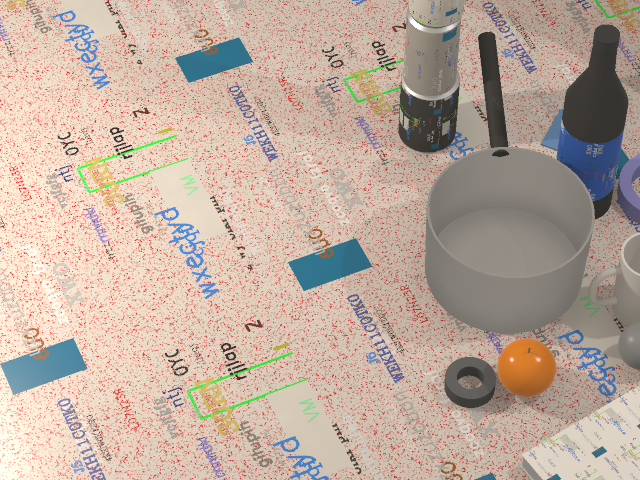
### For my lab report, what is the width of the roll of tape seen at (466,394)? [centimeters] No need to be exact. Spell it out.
Six centimetres

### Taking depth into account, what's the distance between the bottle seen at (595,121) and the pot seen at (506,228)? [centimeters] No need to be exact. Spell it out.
Twenty-one centimetres

